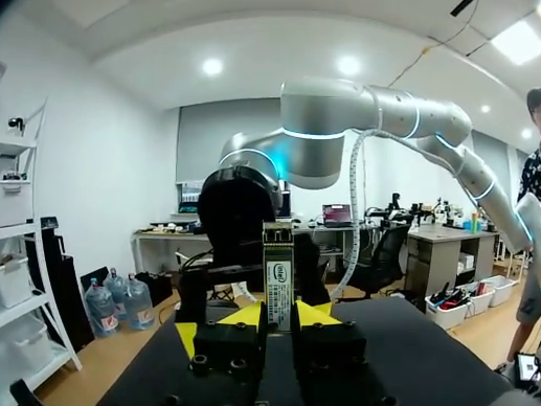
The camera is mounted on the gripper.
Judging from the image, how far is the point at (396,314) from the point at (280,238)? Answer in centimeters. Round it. about 55 centimeters
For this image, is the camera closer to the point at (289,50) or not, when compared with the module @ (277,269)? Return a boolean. false
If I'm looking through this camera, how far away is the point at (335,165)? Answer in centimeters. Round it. about 32 centimeters
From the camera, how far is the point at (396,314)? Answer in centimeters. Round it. about 46 centimeters
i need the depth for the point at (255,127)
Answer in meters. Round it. about 3.02 meters
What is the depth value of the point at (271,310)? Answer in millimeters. about 100 millimeters
